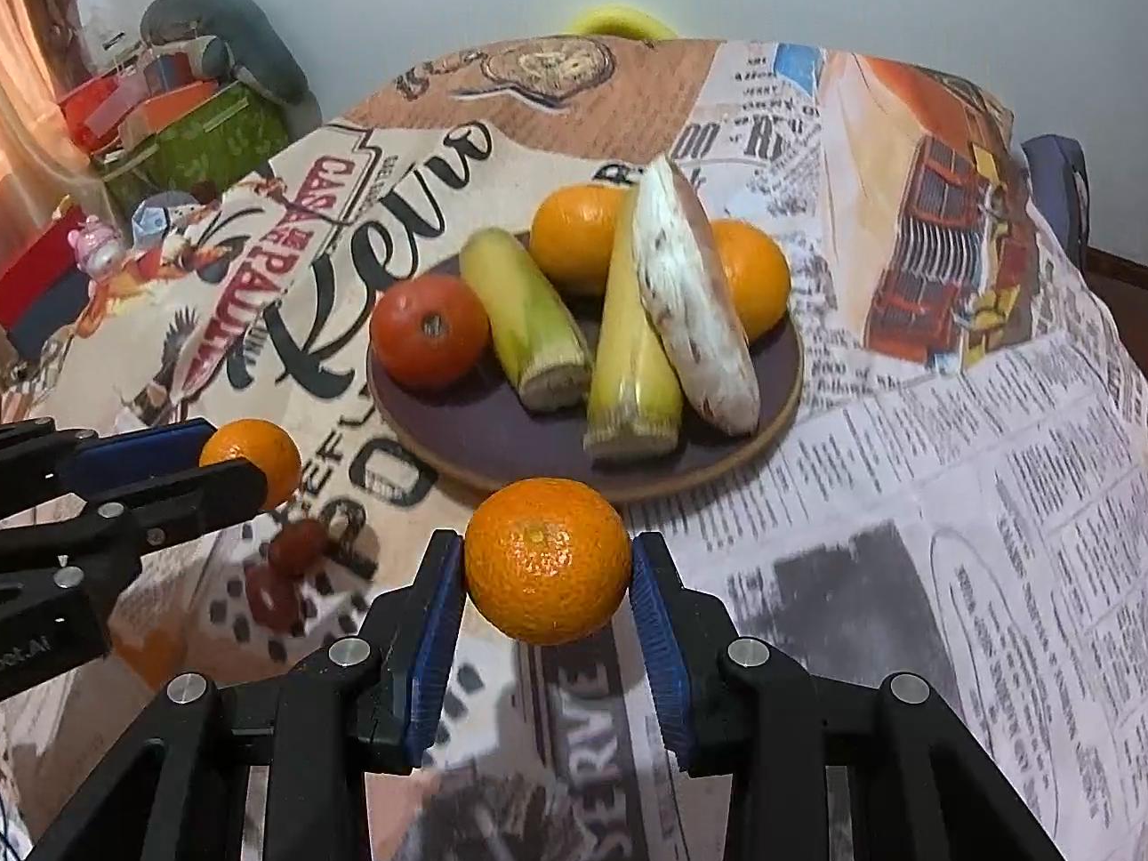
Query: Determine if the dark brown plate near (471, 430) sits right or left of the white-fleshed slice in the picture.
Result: left
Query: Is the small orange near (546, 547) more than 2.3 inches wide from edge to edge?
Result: No
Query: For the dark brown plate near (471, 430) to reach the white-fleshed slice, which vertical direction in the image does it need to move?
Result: up
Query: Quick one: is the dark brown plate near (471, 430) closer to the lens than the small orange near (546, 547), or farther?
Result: farther
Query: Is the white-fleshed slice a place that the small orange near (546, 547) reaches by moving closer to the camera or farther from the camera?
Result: farther
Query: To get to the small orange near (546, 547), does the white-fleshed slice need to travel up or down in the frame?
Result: down
